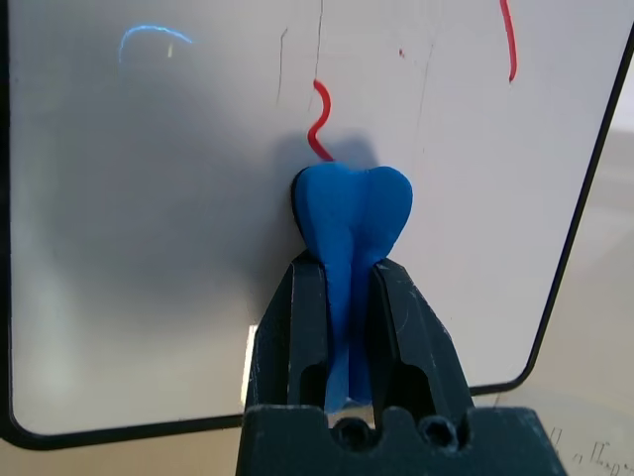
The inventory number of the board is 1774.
**Point (208, 50) — depth? (in cm)**
10.6 centimeters.

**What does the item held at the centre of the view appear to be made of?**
It appears to be made of a soft, foam-like material.

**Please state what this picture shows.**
The picture shows a dark gripper holding a soft blue object against a white board with a few red and blue marks on it.

**Point (272, 163) or point (468, 249), farther from camera?**
Point (468, 249).

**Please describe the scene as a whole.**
A white board with a dark border fills most of the view and bears red strokes, a light blue arc and some faint thin lines. A dark two-fingered gripper extends from the bottom edge and pinches a blue, soft-looking object near the board. A pale surface is visible beyond the board, with some handwriting at the lower right.

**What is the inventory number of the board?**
1774

**Report the depth value at the eraser at (352, 214). (in cm)**
11.1 centimeters.

**what is distance of point (113, 344) to the camera
(in cm)**
11.8 centimeters.

